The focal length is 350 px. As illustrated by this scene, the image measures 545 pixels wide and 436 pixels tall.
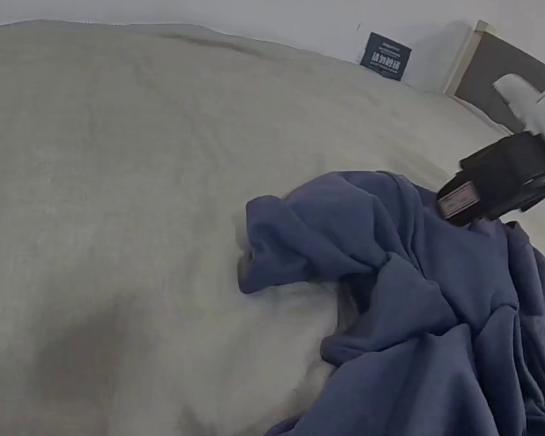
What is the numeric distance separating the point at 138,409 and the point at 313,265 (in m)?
0.117

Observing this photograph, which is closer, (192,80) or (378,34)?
(192,80)

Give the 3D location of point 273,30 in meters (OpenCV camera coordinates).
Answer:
(0.022, -0.520, 0.908)

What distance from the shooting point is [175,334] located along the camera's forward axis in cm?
14.0

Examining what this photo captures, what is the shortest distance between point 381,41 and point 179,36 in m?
0.710

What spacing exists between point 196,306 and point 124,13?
859 mm

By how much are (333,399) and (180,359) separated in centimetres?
6.6

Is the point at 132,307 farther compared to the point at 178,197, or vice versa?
the point at 178,197

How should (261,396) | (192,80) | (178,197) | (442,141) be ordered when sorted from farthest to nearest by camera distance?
1. (442,141)
2. (192,80)
3. (178,197)
4. (261,396)

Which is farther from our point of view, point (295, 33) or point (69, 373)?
point (295, 33)

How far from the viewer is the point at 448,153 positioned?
1.717ft

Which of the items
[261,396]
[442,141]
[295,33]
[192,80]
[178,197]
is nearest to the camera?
[261,396]

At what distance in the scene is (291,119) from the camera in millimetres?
380

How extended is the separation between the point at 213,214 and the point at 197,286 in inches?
2.26

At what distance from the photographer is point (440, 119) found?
2.390 ft

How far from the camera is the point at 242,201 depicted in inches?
9.02

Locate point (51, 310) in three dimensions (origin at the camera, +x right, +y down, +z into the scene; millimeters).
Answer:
(-94, 37, 125)

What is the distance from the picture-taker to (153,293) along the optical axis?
15.1 centimetres

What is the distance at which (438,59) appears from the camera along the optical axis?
3.677ft

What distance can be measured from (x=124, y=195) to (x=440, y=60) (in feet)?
4.222

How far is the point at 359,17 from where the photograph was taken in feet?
3.141

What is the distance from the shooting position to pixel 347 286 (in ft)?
0.673

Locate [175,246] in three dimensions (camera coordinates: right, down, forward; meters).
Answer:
(-0.051, 0.014, 0.179)
